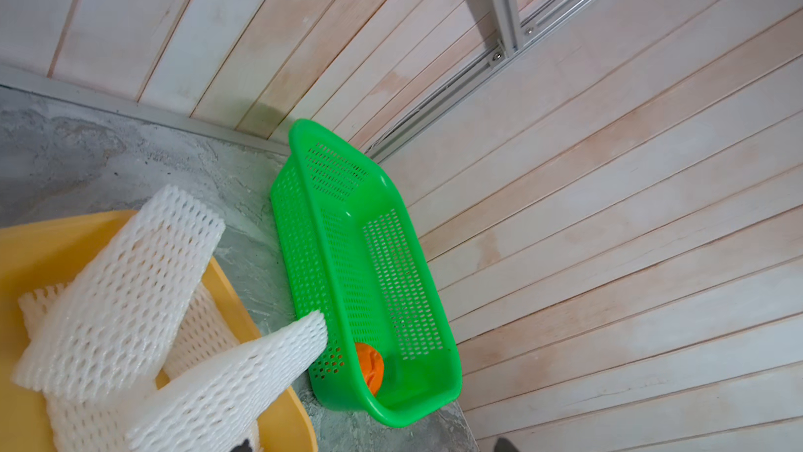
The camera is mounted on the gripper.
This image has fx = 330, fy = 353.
(1) Need depth of the green basket @ x=355, y=262 from the camera.
Solution: 550 mm
(2) Estimate the physical length of the green basket @ x=355, y=262 from the picture.
Solution: 354 mm
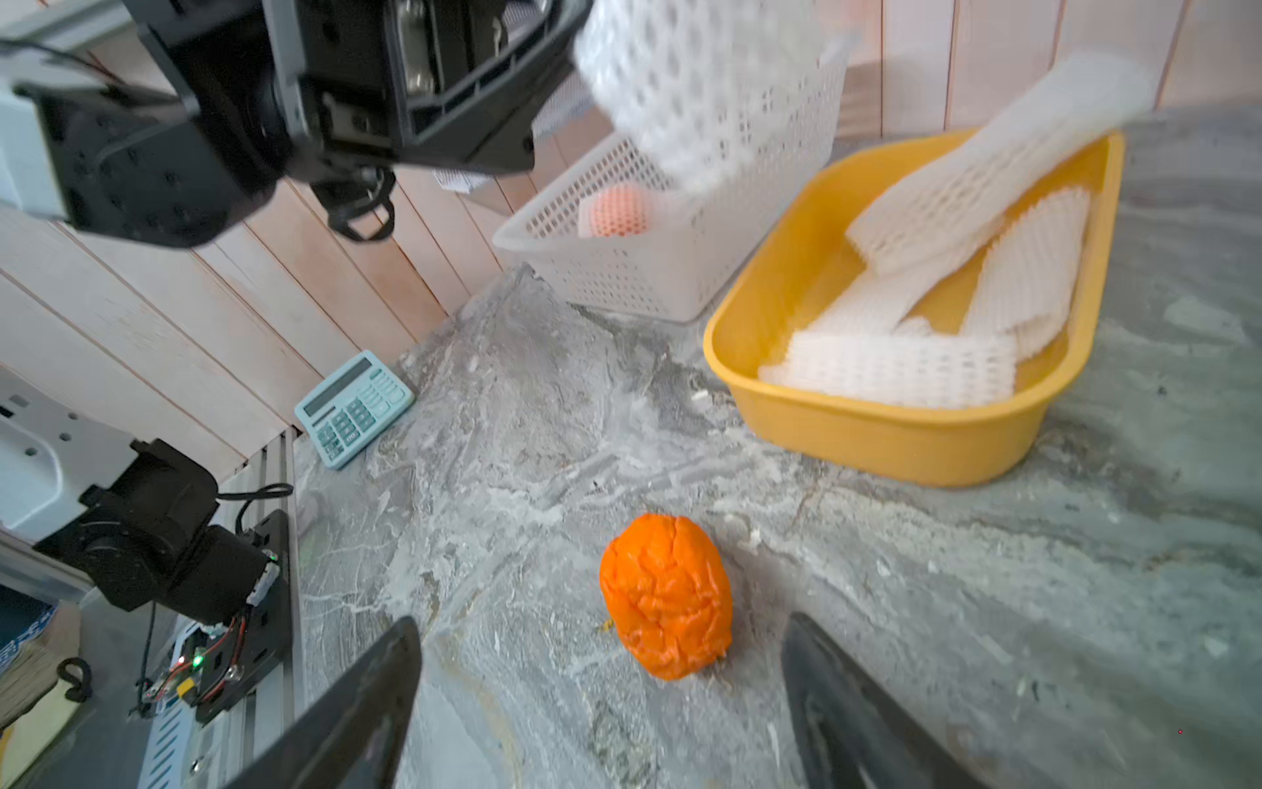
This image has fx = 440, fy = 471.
(3) Need depth of the calculator @ x=361, y=398 from the camera.
Solution: 565 mm
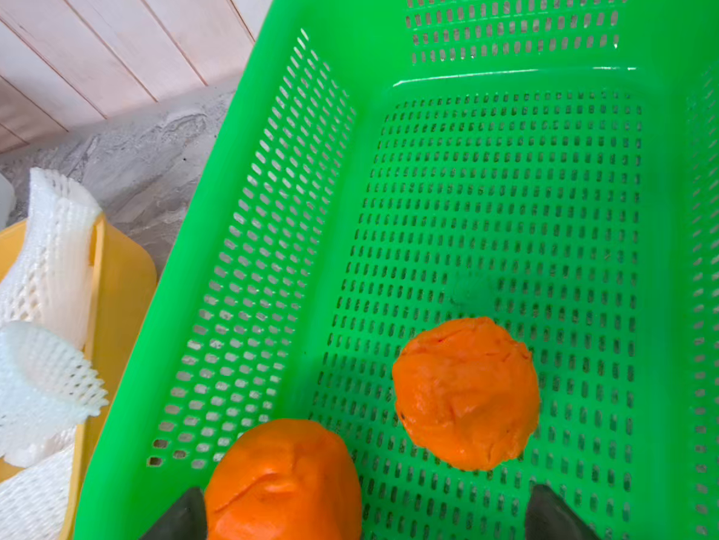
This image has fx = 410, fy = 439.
(4) Need depth of the green basket @ x=580, y=131 from the camera.
Solution: 251 mm
